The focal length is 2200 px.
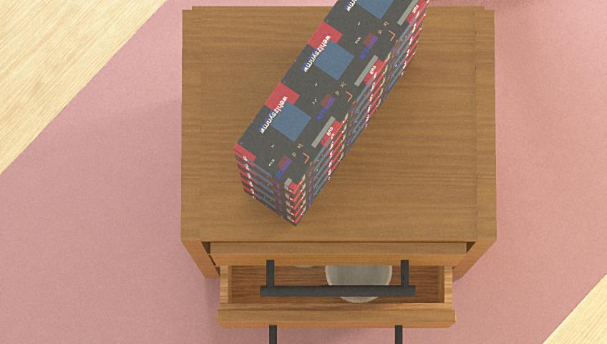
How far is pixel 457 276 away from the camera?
2.487 m

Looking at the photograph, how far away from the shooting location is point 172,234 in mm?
2517

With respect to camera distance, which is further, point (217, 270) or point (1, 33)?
point (1, 33)

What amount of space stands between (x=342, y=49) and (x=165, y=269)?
809mm

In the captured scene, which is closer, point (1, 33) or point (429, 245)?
point (429, 245)

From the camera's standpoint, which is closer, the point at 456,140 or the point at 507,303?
the point at 456,140

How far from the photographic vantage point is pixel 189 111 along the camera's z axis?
2.056 meters

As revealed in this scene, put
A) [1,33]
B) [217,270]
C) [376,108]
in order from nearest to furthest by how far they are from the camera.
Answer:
[376,108] < [217,270] < [1,33]

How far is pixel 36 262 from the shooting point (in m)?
2.514

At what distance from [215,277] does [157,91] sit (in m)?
0.226

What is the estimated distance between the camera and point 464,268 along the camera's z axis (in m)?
2.374

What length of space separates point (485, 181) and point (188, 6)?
621mm

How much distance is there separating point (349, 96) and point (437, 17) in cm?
34.0

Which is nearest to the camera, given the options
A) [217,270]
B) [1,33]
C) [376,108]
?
[376,108]

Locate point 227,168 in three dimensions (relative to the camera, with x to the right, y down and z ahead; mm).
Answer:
(-71, -4, 2050)

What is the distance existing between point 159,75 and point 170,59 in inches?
0.87

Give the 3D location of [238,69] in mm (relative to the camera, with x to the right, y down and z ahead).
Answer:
(-61, -96, 2061)

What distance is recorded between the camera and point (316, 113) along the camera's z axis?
5.735 feet

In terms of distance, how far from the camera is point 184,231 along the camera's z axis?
2.042 metres

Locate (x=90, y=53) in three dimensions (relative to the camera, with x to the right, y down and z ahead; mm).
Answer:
(-322, -179, 3325)

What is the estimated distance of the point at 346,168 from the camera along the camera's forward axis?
6.724 feet

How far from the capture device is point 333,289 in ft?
6.940

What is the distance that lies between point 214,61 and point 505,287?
0.595 metres
